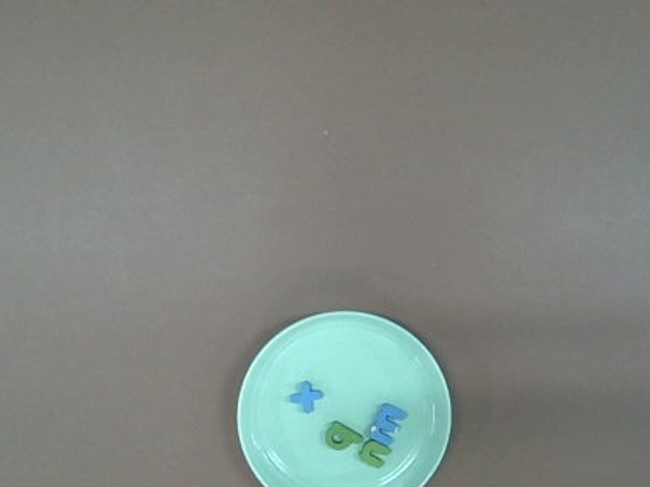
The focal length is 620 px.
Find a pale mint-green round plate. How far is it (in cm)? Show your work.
Location: (355, 357)
Edge pixels: (238, 415), (451, 415)
Size in pixels = 451 − 238 = 213 px
Actual size ≈ 19.9 cm
Depth = focal length × actual size ÷ size in pixels = 620 × 19.9 ÷ 213 = 57.9 cm
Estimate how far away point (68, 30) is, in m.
0.56
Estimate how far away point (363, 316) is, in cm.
56.6
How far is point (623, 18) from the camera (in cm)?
57.0
